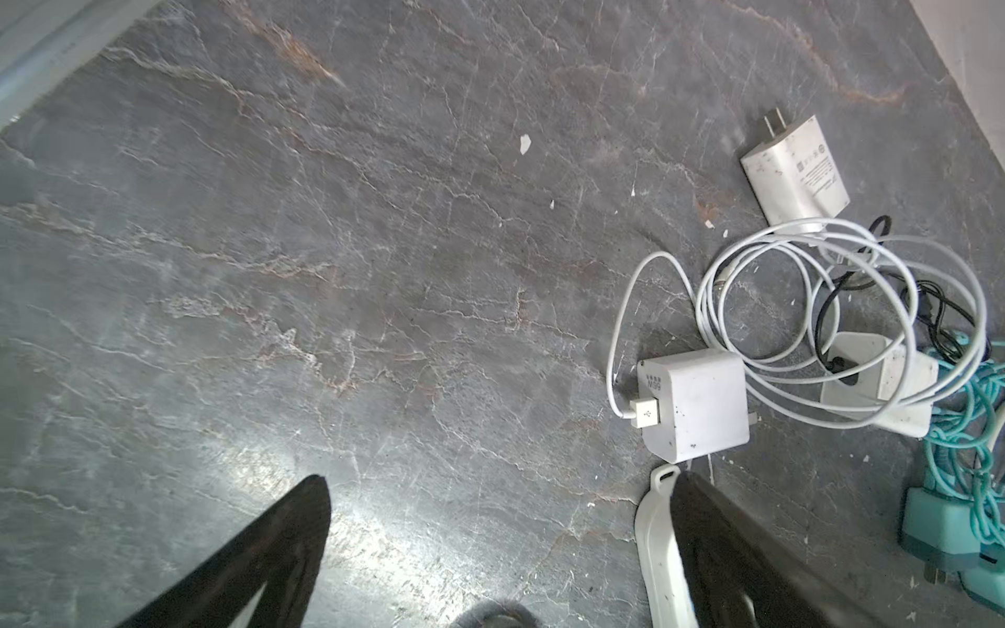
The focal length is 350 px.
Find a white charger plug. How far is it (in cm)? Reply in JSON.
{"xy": [790, 166], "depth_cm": 21.1}
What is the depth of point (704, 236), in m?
0.226
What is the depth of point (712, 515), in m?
0.077
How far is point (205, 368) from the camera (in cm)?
15.1
